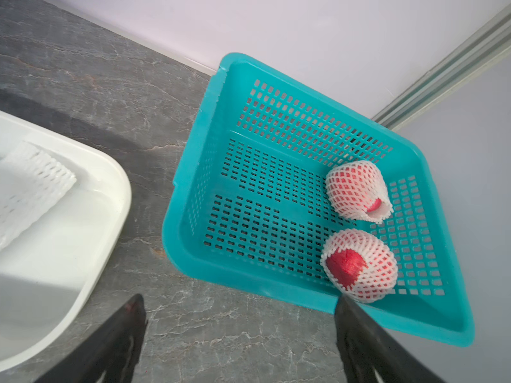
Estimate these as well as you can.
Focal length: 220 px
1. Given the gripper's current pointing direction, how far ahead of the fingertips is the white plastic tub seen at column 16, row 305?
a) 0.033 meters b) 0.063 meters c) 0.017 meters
b) 0.063 meters
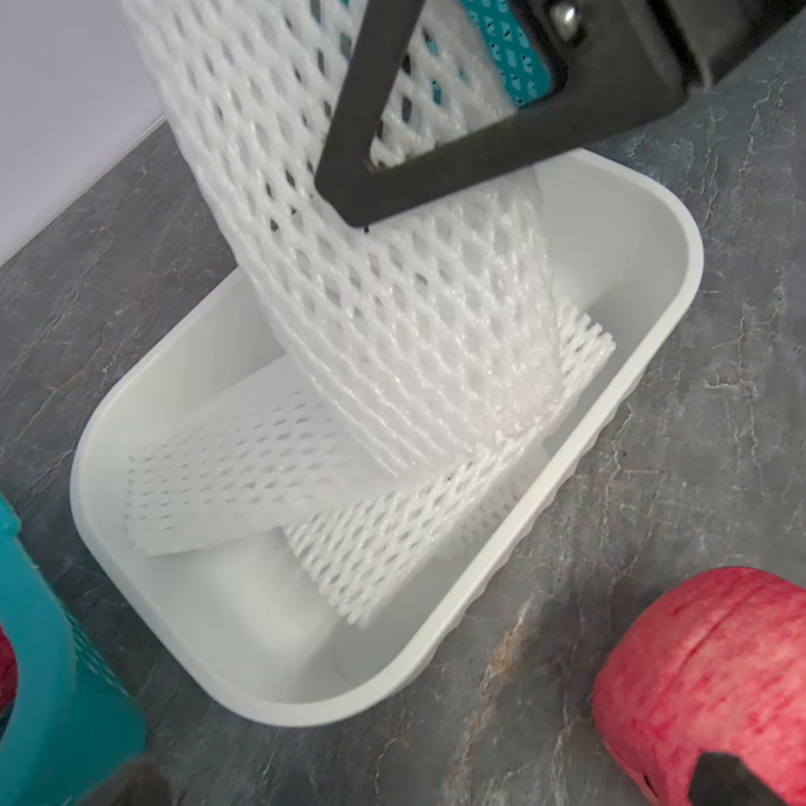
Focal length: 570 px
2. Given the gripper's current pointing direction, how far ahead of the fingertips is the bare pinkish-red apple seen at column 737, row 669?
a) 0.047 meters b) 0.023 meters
a) 0.047 meters
